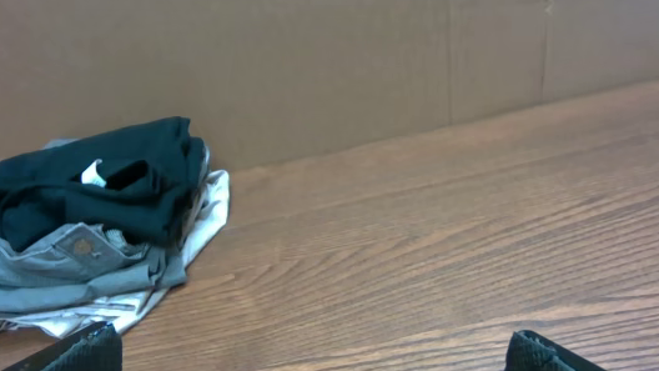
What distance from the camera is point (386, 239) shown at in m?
0.406

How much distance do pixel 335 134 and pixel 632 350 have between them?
440mm

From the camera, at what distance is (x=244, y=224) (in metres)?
0.481

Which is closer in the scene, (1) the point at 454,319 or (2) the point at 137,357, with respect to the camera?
(1) the point at 454,319

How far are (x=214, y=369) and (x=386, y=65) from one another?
442mm

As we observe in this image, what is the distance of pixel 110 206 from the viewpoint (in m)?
0.351

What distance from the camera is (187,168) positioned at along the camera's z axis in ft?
1.451

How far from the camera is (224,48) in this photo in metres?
0.531

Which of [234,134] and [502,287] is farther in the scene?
[234,134]

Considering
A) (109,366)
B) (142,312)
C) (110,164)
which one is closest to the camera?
(109,366)

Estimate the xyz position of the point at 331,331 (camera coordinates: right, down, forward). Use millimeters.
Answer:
(1, 115, 313)

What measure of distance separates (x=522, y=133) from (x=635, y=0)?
0.815 ft

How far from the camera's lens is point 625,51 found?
0.614m

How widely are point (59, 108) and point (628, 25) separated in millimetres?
804

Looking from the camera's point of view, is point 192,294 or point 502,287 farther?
point 192,294

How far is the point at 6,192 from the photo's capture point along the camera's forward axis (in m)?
0.381

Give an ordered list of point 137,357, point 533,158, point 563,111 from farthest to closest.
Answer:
point 563,111
point 533,158
point 137,357

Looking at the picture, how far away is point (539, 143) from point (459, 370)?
36.2cm

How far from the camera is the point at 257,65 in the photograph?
0.548 meters

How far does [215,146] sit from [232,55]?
0.445 ft

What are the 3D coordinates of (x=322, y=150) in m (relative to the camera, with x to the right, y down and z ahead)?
(-0.011, -0.053, 0.624)

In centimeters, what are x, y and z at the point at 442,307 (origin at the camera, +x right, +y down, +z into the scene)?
(8.8, 9.5, 31.5)

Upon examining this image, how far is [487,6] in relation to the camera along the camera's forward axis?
555 mm
